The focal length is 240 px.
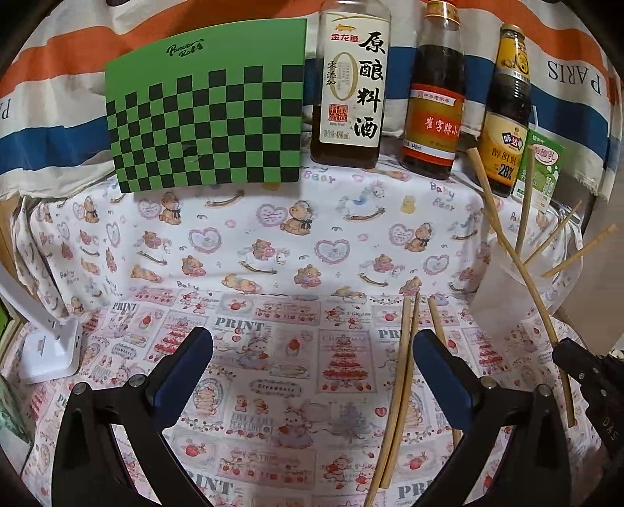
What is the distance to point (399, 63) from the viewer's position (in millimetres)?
175

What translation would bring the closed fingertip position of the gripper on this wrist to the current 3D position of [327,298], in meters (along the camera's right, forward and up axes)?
(0.020, 0.149, -0.010)

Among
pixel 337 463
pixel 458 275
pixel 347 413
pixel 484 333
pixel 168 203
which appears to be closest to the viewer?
pixel 337 463

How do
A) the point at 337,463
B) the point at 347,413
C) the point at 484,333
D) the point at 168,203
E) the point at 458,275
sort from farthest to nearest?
the point at 458,275 → the point at 484,333 → the point at 168,203 → the point at 347,413 → the point at 337,463

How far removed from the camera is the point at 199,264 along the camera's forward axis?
24.7 centimetres

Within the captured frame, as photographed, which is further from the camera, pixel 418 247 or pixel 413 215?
pixel 418 247

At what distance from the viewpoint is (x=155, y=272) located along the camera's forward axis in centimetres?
25.1

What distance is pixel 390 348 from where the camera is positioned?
0.731ft

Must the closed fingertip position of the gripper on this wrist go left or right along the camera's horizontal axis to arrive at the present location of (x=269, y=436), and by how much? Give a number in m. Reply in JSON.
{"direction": "left", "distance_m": 0.031}

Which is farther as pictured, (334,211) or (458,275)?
(458,275)

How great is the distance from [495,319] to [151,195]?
406mm

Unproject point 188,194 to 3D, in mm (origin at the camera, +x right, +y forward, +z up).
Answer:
(-115, 198, 62)

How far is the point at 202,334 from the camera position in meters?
0.096

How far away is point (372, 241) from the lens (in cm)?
24.1

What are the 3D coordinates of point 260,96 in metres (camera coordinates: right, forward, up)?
(-0.035, 0.135, 0.113)

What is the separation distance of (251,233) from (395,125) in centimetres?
19.8

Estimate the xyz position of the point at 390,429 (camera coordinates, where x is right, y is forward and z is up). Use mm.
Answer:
(66, 151, -138)

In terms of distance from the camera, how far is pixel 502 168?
20.1 centimetres

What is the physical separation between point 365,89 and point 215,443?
0.323 meters

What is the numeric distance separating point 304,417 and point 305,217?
0.176 meters

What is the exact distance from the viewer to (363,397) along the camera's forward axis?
179 mm

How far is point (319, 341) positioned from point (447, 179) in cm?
22.7

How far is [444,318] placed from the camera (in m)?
0.255

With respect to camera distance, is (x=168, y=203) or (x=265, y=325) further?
(x=265, y=325)

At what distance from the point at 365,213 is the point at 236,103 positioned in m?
0.150

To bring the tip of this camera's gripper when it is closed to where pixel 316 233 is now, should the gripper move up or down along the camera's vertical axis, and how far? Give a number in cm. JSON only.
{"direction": "up", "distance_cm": 6.1}

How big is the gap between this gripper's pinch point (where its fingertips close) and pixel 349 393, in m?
0.102
